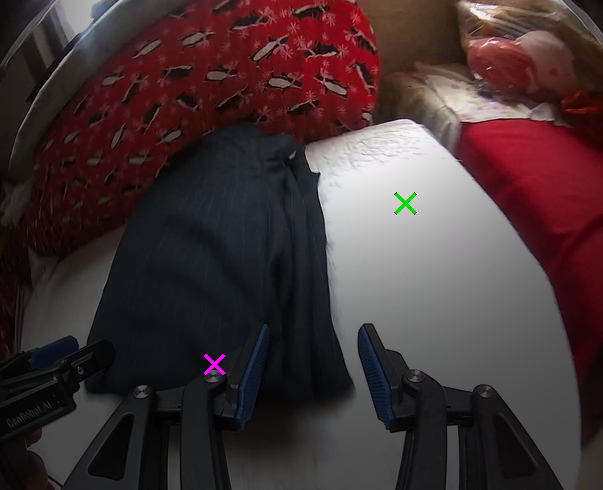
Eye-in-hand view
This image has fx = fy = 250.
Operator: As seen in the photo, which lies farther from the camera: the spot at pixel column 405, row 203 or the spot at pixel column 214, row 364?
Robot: spot at pixel column 405, row 203
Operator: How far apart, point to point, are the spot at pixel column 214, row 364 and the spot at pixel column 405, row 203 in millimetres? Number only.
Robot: 197
